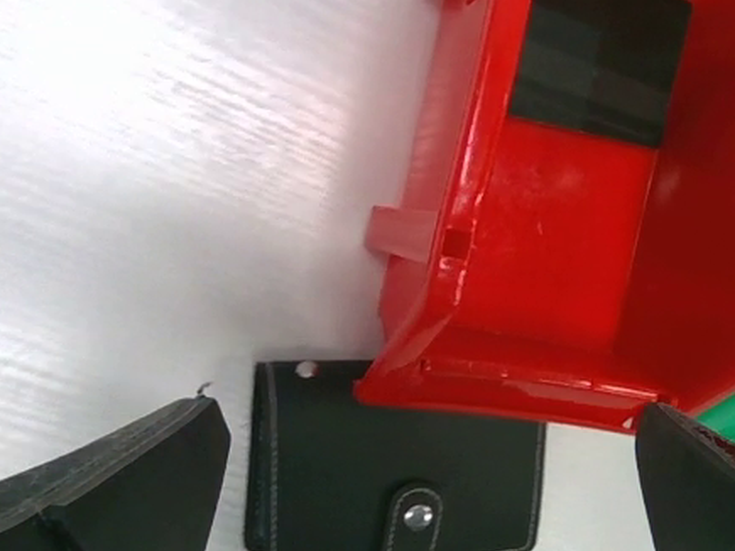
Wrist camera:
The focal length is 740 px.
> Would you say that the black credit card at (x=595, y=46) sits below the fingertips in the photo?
No.
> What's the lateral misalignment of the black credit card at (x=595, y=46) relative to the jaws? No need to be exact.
6 centimeters to the right.
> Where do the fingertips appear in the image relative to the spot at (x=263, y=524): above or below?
Above.
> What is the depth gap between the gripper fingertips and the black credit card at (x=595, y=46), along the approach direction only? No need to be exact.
17 centimeters.
